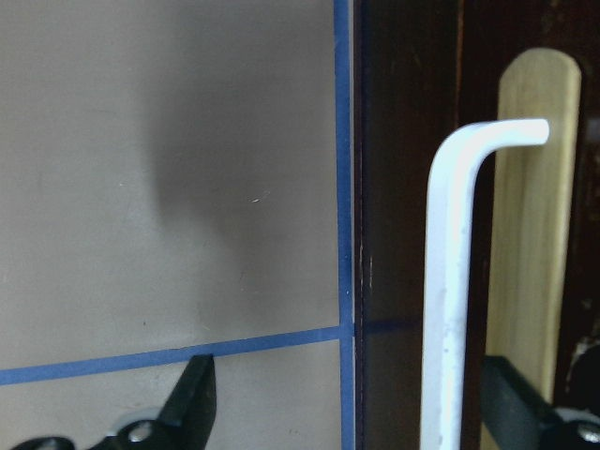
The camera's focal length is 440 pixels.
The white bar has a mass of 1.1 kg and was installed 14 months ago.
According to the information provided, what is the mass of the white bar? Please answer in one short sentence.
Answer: The mass of the white bar is 1.1 kg.
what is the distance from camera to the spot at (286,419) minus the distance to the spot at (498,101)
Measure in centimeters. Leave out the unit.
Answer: 17.1
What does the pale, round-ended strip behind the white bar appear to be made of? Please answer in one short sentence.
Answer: The strip appears to be made of wood.
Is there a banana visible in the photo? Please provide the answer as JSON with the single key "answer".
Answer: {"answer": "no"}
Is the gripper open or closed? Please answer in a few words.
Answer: The gripper is open.
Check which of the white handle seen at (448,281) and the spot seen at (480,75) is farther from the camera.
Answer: spot seen at (480,75)
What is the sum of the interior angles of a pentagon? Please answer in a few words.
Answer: 540 degrees
